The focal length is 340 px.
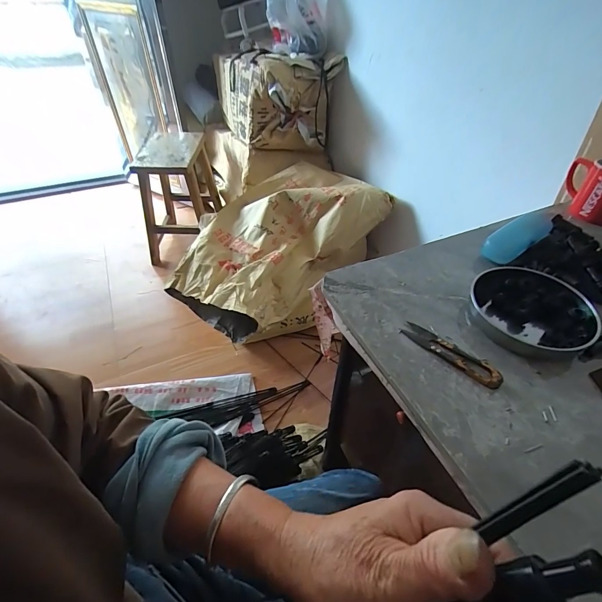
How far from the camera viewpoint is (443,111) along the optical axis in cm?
154.4

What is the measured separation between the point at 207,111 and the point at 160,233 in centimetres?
92.9

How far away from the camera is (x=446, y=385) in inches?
14.64

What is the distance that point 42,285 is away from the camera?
68.22 inches

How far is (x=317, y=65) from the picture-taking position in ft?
4.516

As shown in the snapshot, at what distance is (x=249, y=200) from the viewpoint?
137.0 centimetres

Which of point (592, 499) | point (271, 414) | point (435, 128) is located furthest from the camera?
point (435, 128)

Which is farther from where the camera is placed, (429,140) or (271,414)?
(429,140)

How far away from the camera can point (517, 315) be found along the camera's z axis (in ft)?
1.477

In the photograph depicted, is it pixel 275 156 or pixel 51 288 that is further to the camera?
pixel 51 288

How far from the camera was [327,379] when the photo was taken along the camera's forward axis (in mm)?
1311

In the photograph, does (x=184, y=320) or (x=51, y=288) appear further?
(x=51, y=288)

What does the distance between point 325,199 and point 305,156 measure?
423 mm

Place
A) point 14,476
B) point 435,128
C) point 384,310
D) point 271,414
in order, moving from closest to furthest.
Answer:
point 14,476, point 384,310, point 271,414, point 435,128

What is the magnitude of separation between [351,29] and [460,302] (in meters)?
1.335

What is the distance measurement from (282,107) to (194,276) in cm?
75.7

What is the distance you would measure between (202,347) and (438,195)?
4.698 ft

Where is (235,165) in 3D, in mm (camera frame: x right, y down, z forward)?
(-321, -663, 1680)

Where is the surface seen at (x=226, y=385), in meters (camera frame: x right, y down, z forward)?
(-0.271, 0.306, 1.242)

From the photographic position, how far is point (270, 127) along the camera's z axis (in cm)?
142.7

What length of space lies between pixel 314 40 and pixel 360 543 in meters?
1.688

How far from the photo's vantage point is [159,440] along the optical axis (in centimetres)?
25.3

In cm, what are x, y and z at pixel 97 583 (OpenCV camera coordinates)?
(-11.0, 15.2, 18.5)
